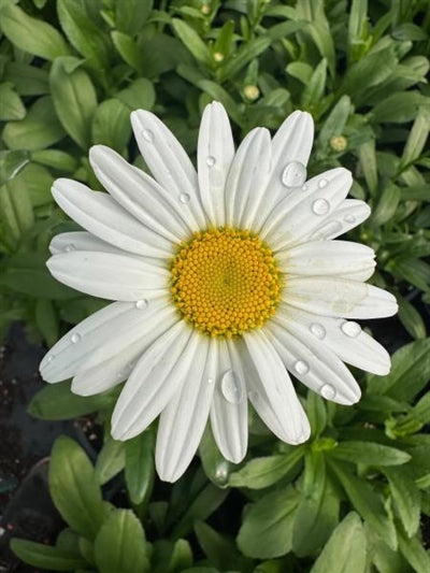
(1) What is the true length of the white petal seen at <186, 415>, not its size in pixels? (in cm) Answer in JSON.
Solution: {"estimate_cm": 2.9}
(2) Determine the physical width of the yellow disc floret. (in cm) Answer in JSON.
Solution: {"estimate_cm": 2.3}
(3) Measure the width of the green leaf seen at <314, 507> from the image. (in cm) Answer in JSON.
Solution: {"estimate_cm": 1.0}
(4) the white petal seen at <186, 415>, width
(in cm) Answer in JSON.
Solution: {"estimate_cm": 0.8}
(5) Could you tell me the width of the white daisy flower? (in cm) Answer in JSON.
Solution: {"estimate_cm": 7.6}
